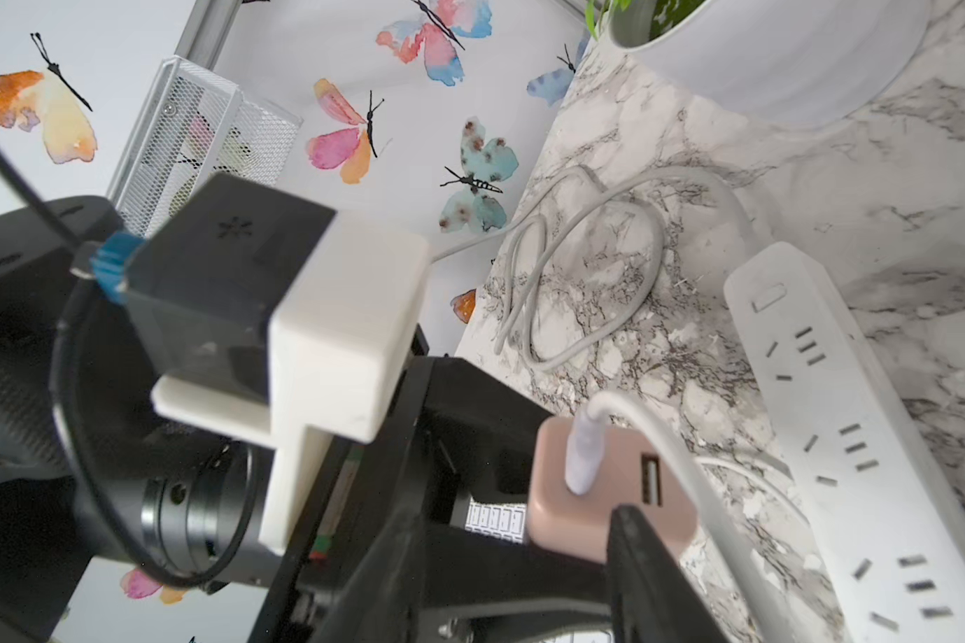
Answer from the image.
The white power strip at <935, 620> is how far from the camera?
=> 140 millimetres
gripper to the white power strip at <935, 620>: go left or go right?
=> right
In the wrist cam view, is the white power strip at <935, 620> up or down from where the gripper points, and by how much?
=> down: 62 millimetres
